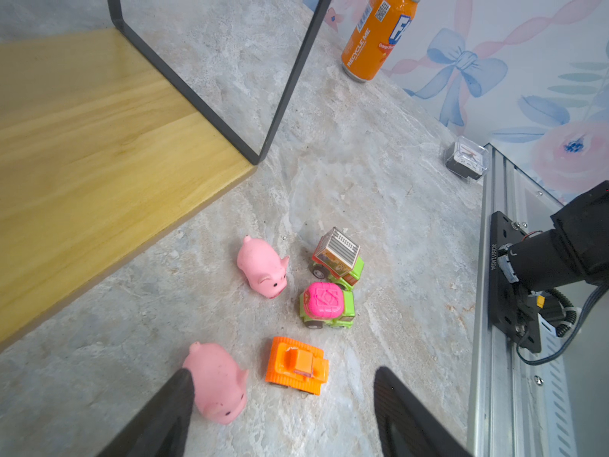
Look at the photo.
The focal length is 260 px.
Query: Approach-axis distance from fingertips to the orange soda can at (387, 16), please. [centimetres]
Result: 38.0 centimeters.
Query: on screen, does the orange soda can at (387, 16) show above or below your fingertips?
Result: Above.
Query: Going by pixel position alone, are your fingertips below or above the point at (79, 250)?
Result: Below.
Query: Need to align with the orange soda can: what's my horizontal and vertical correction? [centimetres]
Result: Right 14.9 centimeters; up 18.1 centimeters.
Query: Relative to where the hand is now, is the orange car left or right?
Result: Right.
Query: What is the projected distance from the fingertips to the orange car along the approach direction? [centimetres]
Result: 5.1 centimeters.
